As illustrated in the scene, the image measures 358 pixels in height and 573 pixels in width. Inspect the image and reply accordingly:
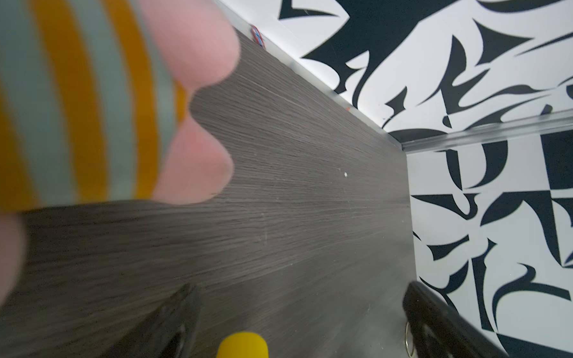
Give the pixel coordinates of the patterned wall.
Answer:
(485,88)

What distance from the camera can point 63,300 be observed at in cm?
11.3

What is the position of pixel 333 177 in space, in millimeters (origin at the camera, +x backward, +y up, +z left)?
(-314, 2, -70)

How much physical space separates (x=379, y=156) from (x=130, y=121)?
1.542 ft

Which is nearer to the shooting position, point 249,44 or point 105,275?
point 105,275

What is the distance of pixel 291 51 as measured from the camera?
287 millimetres

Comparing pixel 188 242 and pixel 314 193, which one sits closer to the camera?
pixel 188 242

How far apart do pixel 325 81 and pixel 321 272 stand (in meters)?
0.278

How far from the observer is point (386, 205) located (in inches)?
18.43

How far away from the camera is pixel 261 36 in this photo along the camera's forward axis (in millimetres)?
253

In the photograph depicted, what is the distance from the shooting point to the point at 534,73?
33.4 cm

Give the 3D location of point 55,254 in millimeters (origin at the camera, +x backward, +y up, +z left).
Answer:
(-112, -34, 111)

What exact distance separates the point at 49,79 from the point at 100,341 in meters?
0.123

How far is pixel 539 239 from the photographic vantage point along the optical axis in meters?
0.474

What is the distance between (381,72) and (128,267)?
0.382 m

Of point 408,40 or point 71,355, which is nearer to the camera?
point 71,355

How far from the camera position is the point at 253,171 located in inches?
8.10

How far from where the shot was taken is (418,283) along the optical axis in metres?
0.091
